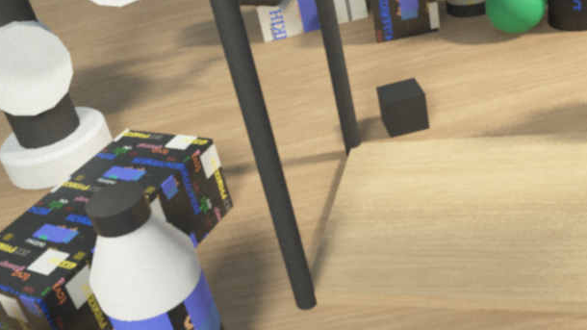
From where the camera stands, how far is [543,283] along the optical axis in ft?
1.329

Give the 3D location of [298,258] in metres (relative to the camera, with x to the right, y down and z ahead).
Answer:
(0.003, 0.056, 0.416)

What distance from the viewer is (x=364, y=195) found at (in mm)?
513

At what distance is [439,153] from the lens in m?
0.539

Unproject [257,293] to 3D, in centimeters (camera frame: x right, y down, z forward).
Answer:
(-2.4, 8.6, 46.0)

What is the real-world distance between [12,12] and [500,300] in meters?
0.456

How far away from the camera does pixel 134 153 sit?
0.524 metres

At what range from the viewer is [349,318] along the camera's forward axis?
42.4cm

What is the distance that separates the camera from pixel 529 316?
0.398 metres

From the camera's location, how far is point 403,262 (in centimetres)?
44.4

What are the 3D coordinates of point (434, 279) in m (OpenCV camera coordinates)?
(0.085, 0.070, 0.425)

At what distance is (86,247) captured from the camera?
43.0 cm

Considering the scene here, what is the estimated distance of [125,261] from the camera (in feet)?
1.085
